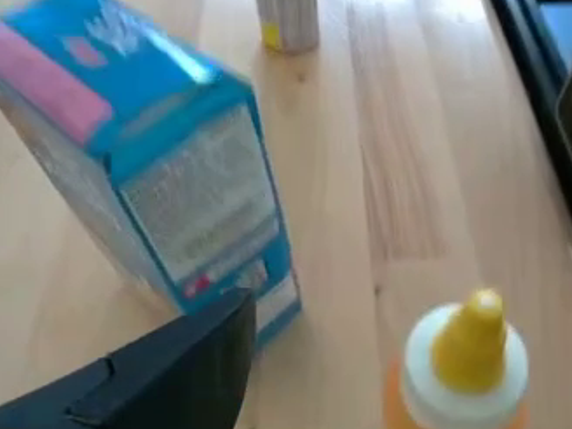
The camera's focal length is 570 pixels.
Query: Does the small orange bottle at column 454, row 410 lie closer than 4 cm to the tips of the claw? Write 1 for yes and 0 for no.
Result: 1
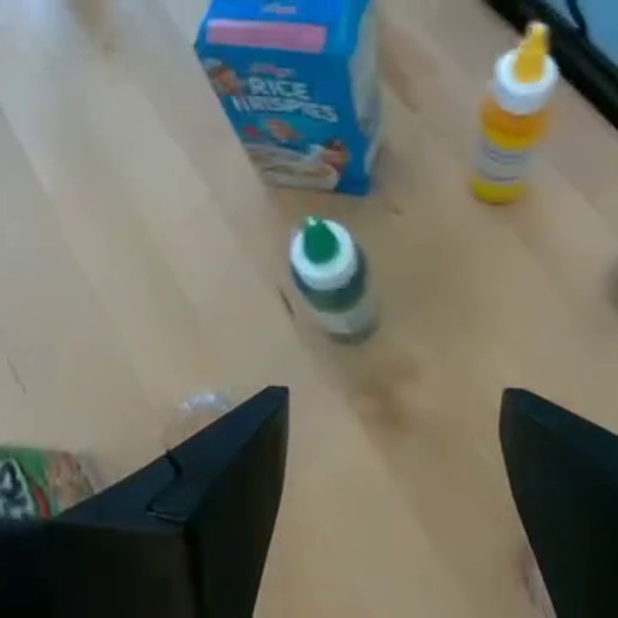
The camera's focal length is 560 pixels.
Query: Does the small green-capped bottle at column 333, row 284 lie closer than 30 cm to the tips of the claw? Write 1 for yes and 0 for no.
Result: 1
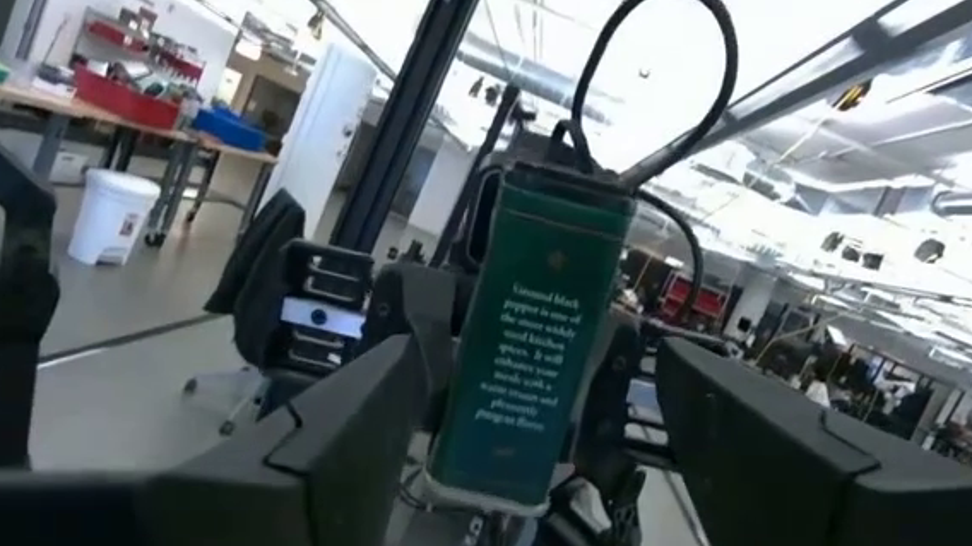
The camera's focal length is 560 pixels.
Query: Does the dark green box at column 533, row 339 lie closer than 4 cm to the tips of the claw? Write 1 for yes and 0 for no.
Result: 1
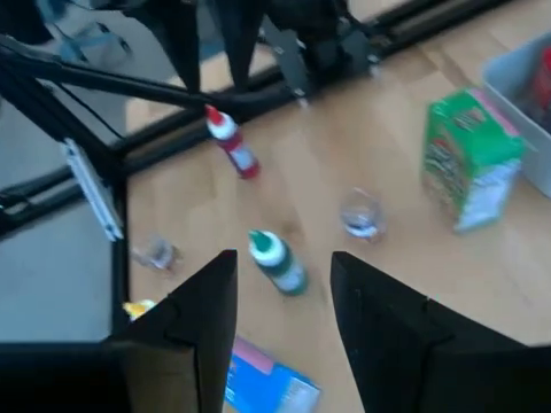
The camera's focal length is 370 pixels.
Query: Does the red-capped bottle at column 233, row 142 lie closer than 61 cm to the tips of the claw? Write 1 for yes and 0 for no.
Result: 1
